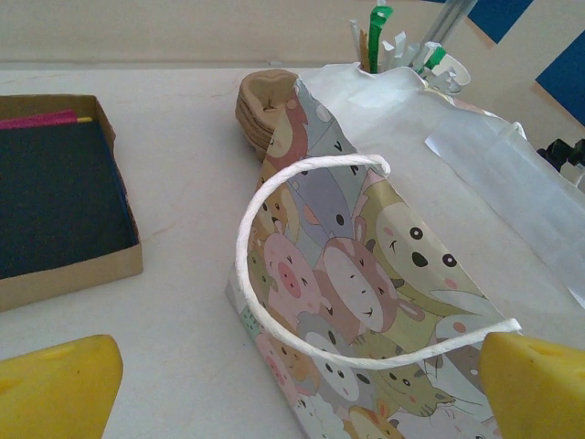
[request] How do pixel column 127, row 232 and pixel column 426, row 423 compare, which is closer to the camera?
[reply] Looking at pixel column 127, row 232 and pixel column 426, row 423, what sits nearer the lens is pixel column 426, row 423.
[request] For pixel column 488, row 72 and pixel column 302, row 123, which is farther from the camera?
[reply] As for pixel column 488, row 72 and pixel column 302, row 123, the farther away is pixel column 488, row 72.
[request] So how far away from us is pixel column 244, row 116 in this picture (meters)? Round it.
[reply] The camera is separated from pixel column 244, row 116 by 0.46 m.
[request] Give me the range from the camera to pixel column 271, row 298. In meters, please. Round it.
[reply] Looking through the camera, pixel column 271, row 298 is about 0.28 m away.
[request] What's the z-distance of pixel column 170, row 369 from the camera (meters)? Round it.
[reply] The camera sees pixel column 170, row 369 at a depth of 0.33 m.
